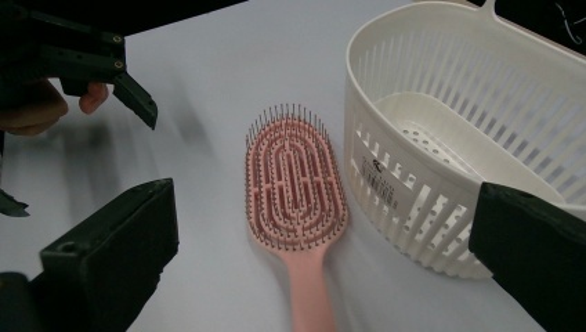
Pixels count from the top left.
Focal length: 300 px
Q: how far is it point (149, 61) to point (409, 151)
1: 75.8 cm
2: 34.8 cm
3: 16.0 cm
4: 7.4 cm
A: 2
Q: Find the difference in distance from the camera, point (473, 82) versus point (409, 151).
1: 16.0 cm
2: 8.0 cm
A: 2
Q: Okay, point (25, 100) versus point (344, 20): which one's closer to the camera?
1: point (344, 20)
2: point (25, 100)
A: 2
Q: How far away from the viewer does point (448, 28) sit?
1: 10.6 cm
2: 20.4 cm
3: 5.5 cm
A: 2
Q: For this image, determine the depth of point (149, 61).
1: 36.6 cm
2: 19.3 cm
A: 1
